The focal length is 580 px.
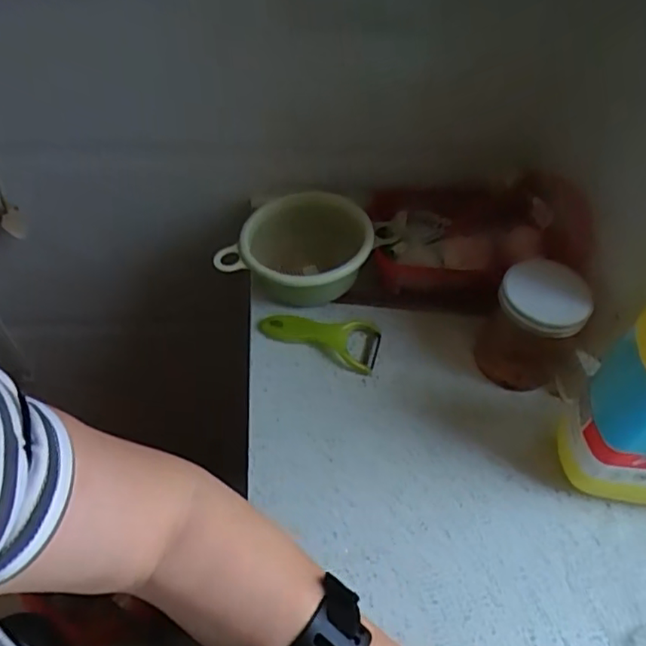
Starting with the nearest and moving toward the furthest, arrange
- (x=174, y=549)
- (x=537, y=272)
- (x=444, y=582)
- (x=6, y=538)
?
1. (x=6, y=538)
2. (x=174, y=549)
3. (x=444, y=582)
4. (x=537, y=272)

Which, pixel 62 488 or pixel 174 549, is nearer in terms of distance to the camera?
pixel 62 488

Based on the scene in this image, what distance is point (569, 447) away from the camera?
516mm

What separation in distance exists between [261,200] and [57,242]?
302mm

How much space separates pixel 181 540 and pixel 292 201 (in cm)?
43.8

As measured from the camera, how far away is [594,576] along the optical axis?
1.616 feet

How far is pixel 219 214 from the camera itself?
0.719 meters

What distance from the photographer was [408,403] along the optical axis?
58.9cm

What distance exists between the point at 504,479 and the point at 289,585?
0.939 ft

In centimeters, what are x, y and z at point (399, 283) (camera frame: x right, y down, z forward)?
(8.6, -4.5, 65.3)

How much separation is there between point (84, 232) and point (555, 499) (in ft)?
2.108

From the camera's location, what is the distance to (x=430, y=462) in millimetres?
551

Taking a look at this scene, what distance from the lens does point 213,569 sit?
1.051ft

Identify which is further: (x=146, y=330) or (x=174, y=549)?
(x=146, y=330)

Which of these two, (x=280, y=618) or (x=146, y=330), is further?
(x=146, y=330)

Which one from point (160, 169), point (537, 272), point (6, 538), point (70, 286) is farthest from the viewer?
point (70, 286)

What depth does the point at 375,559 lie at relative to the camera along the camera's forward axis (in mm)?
491

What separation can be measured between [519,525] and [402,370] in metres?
0.186

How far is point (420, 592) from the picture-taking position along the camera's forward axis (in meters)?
0.478

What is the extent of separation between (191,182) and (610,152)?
576mm

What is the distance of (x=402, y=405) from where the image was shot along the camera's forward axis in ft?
1.927

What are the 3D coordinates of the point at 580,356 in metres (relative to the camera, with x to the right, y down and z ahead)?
(0.256, 0.034, 0.580)

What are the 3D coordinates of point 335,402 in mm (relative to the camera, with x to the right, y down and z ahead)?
(13, 81, 587)
